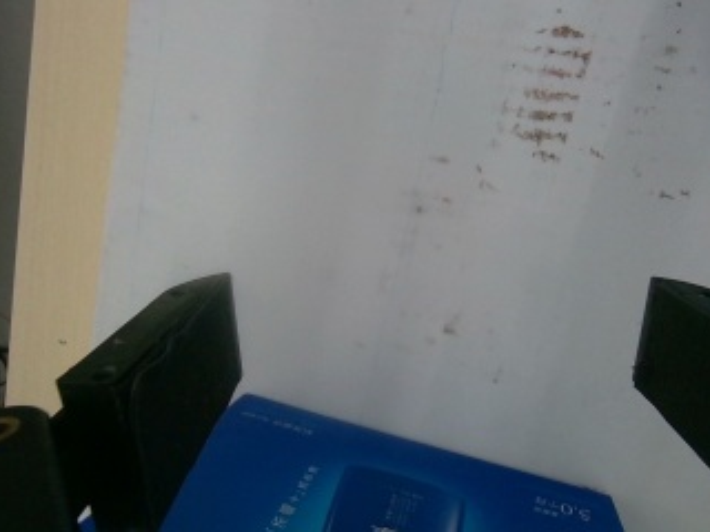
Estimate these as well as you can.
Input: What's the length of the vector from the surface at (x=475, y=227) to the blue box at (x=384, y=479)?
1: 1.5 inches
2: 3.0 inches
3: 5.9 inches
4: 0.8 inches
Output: 3
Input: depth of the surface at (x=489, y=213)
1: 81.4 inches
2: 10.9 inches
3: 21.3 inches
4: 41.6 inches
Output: 2
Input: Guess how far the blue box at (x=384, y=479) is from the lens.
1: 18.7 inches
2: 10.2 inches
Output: 2
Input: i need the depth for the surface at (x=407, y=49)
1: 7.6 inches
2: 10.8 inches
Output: 2
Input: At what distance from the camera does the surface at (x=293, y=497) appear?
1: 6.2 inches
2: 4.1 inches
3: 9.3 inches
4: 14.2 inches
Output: 3
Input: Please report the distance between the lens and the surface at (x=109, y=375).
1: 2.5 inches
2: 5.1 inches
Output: 1
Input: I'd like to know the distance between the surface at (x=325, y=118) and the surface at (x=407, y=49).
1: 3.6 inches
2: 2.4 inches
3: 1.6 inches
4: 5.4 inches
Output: 2
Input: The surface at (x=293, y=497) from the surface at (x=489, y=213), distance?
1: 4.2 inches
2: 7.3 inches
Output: 2
